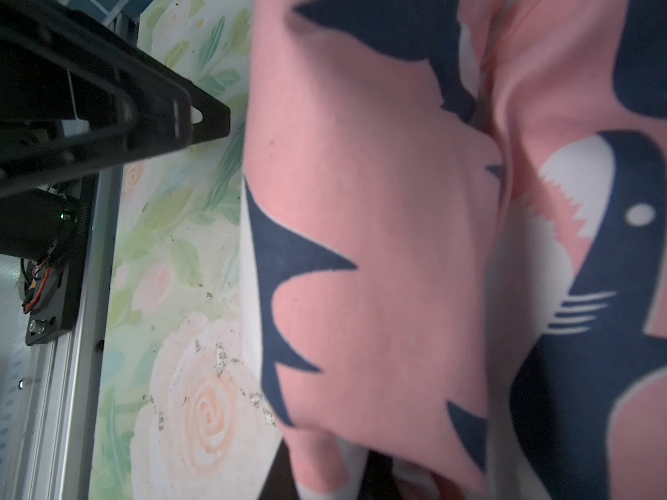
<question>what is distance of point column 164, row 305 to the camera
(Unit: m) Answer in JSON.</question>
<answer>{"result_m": 0.182}</answer>
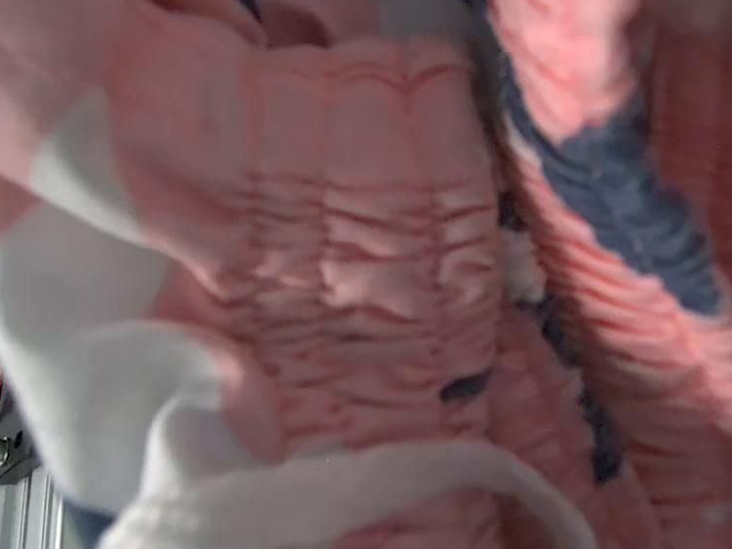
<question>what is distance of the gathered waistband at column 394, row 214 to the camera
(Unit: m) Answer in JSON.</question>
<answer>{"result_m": 0.065}</answer>
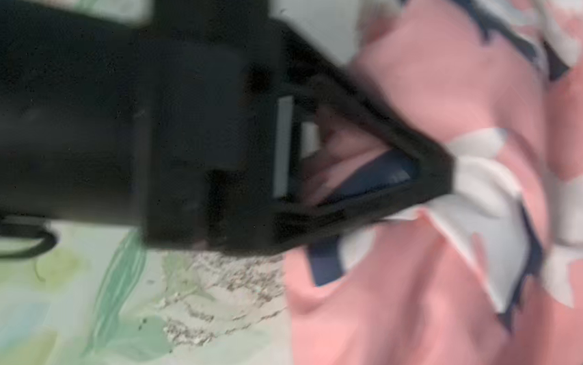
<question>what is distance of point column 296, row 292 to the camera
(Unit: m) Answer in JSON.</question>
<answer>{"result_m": 0.161}</answer>
